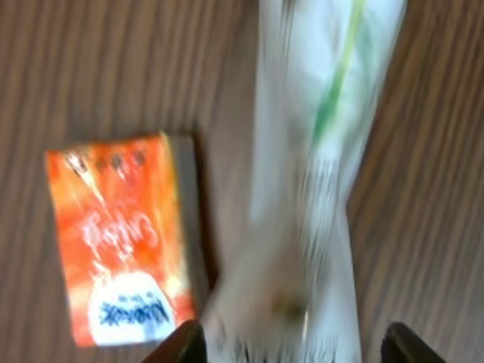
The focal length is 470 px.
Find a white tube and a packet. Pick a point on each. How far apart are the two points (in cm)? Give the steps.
White tube: at (303, 134), depth ≈ 15.4 cm
Packet: at (120, 183), depth ≈ 16.2 cm
Offset in the image plane ≈ 6.5 cm
Depth offset = 16.2 − 15.4 = 0.8 cm
Total distance = √(offset in the image plane² + depth offset²) = √(6.5² + 0.8²) = 6.5 cm
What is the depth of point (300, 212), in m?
0.15
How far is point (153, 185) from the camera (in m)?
0.16
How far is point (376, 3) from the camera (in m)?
0.16
